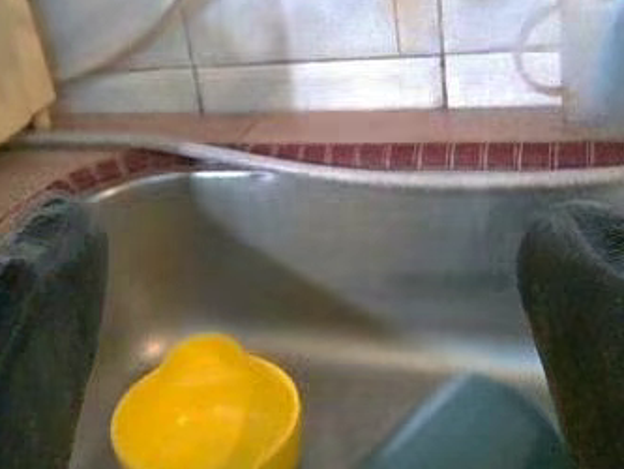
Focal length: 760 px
Determine whether the point at (8, 25) is positioned at a distance of less than 90 cm from the camera.
yes
From where the camera is, is the point at (343, 246) the more distant one compared to the point at (598, 359)?
yes
Estimate the distance between the camera and the point at (559, 404). (in centimeters) Digits only.
9.5
Taking 20 cm as the threshold, is the point at (313, 297) beyond it from the camera?
yes
the point at (270, 55) further from lens than the point at (585, 29)
yes
